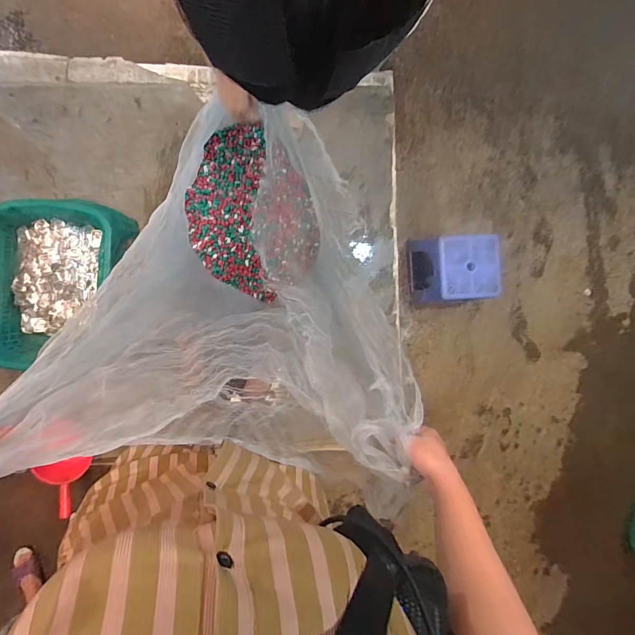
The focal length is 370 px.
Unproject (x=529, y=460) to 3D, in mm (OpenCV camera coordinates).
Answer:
(830, 563, 1629)

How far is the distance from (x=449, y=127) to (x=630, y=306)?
43.30 inches

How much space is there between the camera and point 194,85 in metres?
1.12

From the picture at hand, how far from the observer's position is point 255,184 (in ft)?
3.58

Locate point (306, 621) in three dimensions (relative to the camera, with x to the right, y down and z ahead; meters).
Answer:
(-0.009, 0.174, 0.224)

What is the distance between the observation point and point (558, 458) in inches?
64.27

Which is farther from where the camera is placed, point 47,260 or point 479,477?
point 479,477

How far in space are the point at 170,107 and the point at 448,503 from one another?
1.27 meters

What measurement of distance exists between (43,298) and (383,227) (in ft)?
3.70

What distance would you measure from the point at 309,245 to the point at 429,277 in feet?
1.54

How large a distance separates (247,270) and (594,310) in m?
1.52

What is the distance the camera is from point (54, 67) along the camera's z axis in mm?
1013

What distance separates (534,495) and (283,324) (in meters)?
1.41

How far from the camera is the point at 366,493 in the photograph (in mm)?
639

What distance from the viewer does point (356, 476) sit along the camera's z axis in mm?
659

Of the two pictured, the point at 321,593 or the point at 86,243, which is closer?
the point at 321,593

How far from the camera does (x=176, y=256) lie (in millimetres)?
872

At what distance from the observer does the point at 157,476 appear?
20.21 inches

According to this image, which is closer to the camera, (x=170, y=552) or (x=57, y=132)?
(x=170, y=552)

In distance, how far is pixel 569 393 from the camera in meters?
1.73

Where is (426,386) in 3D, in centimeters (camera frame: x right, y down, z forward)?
(41.0, 26.2, 151.8)

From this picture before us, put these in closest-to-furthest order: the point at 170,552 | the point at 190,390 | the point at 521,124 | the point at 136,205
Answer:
the point at 170,552 → the point at 190,390 → the point at 136,205 → the point at 521,124

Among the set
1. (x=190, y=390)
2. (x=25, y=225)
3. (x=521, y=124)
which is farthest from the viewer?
(x=521, y=124)
